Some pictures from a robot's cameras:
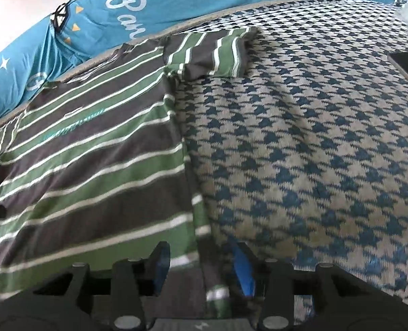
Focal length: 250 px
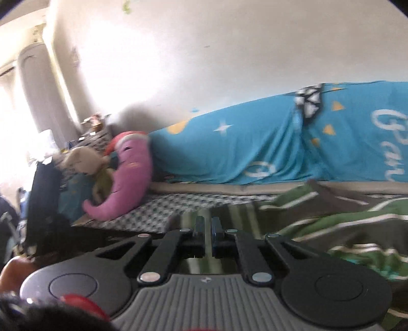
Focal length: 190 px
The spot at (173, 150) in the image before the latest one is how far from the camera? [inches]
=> 9.7
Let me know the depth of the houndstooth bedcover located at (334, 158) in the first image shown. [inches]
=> 7.6
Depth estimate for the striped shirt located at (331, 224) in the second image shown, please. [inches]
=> 8.1
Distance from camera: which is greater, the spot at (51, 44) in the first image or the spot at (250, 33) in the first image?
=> spot at (51, 44) in the first image
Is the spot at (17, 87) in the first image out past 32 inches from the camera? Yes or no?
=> No.
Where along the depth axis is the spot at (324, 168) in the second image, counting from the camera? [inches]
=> 11.9
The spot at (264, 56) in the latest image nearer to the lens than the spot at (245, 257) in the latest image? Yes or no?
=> No.
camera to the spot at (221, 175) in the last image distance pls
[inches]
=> 18.5
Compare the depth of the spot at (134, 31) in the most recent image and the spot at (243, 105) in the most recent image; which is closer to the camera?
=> spot at (243, 105) in the most recent image
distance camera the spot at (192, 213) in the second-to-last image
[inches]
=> 7.7
